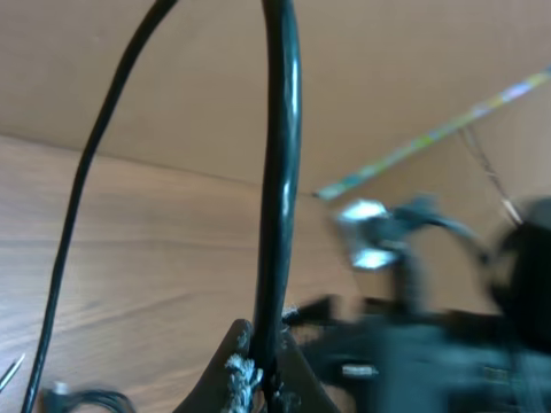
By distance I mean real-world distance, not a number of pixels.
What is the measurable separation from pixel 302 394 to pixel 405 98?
0.808m

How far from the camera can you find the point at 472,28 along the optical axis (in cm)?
63.4

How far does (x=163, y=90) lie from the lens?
0.547 m

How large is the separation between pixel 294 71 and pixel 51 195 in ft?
1.879

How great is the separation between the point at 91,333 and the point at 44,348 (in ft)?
0.198

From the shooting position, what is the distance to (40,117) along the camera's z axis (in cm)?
51.7

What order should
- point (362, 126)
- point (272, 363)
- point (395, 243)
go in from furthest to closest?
point (362, 126) > point (395, 243) > point (272, 363)

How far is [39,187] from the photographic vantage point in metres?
0.527

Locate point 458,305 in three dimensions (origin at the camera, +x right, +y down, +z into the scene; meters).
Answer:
(0.451, 0.245, 0.927)

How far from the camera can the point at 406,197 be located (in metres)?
1.036

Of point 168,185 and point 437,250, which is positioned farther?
point 437,250

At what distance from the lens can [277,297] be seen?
0.245 feet

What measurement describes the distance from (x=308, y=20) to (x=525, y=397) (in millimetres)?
482

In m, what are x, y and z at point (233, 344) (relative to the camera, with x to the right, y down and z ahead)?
(-0.009, 0.029, 0.077)

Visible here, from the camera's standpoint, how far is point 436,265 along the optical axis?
969 millimetres

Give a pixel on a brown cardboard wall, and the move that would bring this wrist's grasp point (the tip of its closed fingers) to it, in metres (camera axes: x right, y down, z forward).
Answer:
[414,69], offset (0.261, -0.287, 0.598)

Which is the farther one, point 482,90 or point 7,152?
point 482,90

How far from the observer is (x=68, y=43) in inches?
16.86
